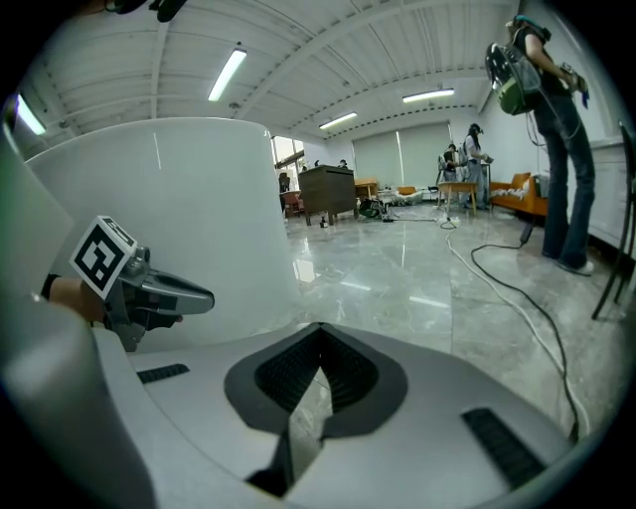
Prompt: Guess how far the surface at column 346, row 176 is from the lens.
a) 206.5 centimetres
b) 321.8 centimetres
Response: a)

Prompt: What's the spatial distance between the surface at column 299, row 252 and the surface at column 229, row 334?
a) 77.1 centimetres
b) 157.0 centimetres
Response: a)

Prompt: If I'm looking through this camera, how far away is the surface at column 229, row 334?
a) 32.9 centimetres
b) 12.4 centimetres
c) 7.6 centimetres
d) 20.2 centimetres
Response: a)

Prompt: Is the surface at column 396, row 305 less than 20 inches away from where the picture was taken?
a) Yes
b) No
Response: a)

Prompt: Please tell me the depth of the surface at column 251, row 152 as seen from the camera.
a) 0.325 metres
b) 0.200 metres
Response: a)

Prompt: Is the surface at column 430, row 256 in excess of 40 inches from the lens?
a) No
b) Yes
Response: a)

